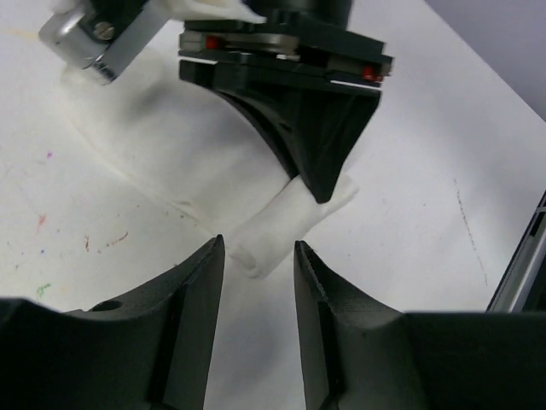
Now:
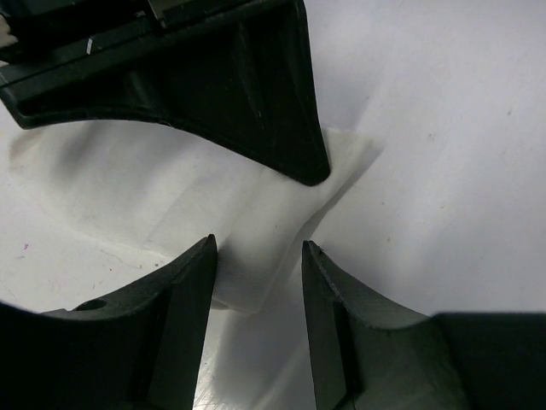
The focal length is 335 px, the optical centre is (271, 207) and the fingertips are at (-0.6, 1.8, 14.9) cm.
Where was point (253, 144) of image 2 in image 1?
[305, 162]
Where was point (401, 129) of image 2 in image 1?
[369, 188]
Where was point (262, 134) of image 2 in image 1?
[315, 159]
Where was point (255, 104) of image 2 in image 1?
[324, 139]
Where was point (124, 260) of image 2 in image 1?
[152, 203]
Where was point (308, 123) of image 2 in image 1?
[337, 163]
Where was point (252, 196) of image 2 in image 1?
[279, 195]
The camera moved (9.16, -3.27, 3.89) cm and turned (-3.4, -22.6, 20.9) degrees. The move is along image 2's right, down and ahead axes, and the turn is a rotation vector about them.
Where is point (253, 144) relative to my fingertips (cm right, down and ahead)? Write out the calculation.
In image 1: (305, 162)
Lens distortion: small
With the camera's turn undone = (305, 162) rotated by (3.4, 22.6, -20.9) degrees = (424, 99)
Shift in x = 424 - 253 = 171 px
Pixels from centre = 424 - 271 = 153 px
Depth = (focal length * move right - pixels from centre * move ahead) / shift = (335 * 9.16 - 153 * 3.89) / 171 = (3068.6 - 595.17) / 171 = 2473.43 / 171 = 14.5 cm
Right of the camera = (x - centre x) * depth / focal length = (253 - 271) * 14.5 / 335 = -0.8 cm
Down from the camera = (y - centre y) * depth / focal length = (144 - 207) * 14.5 / 335 = -2.7 cm
Offset = (right, down, depth) - fingertips = (-0.8, -2.7, 14.5) - (-0.6, 1.8, 14.9) = (-0.2, -4.5, -0.4) cm
Would closing now pinch that exact spot? no
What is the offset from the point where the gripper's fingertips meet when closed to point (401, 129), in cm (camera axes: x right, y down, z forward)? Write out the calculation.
In image 1: (369, 188)
Lens distortion: small
With the camera's turn undone = (369, 188) rotated by (3.4, 22.6, -20.9) degrees = (517, 92)
Shift in x = 517 - 401 = 116 px
Pixels from centre = 517 - 271 = 246 px
Depth = (focal length * move right - pixels from centre * move ahead) / shift = (335 * 9.16 - 246 * 3.89) / 116 = (3068.6 - 956.94) / 116 = 2111.66 / 116 = 18.2 cm
Right of the camera = (x - centre x) * depth / focal length = (401 - 271) * 18.2 / 335 = 7.1 cm
Down from the camera = (y - centre y) * depth / focal length = (129 - 207) * 18.2 / 335 = -4.2 cm
Offset = (right, down, depth) - fingertips = (7.1, -4.2, 18.2) - (-0.6, 1.8, 14.9) = (7.7, -6.0, 3.3) cm
Would closing now pinch that exact spot? no
